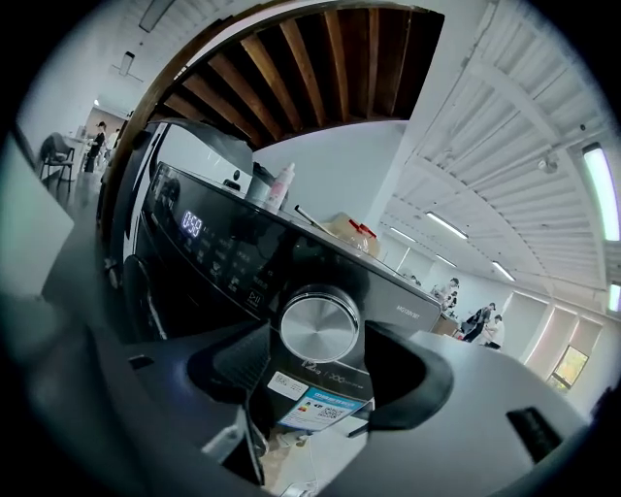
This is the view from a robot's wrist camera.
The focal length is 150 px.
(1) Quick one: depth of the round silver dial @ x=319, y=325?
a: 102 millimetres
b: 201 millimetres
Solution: a
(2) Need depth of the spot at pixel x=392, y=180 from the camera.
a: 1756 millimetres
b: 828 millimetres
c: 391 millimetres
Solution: a
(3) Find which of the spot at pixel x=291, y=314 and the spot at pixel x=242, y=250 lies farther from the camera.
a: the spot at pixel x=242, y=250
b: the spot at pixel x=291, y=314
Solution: a
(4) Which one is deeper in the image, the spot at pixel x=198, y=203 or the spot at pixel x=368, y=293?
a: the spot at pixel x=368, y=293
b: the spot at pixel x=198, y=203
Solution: b
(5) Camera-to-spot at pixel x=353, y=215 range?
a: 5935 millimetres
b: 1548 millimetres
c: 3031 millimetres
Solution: b
